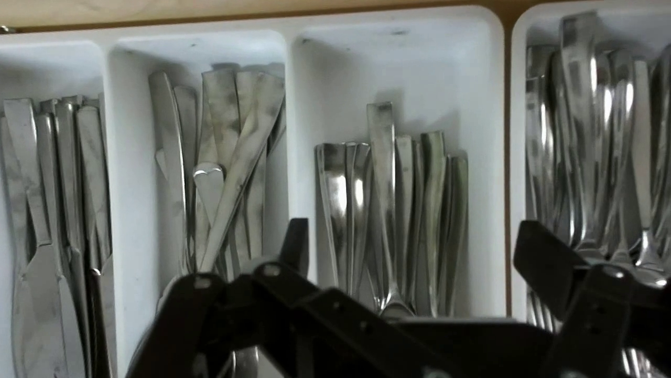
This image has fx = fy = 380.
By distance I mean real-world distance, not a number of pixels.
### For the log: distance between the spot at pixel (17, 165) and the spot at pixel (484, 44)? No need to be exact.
Looks like 0.33 metres.

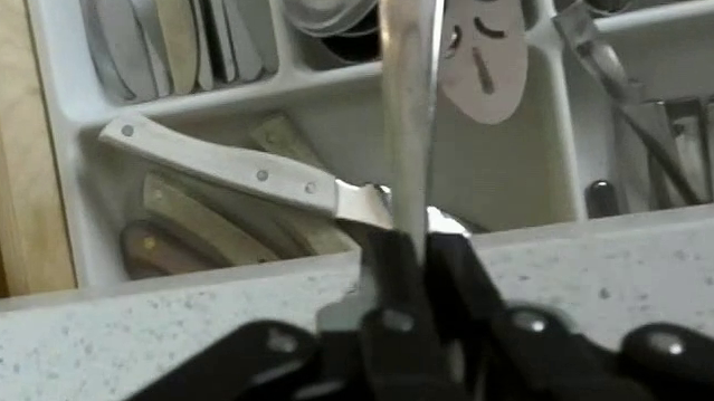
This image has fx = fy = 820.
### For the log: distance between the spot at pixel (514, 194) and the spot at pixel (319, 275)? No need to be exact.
Looks like 0.16 metres.

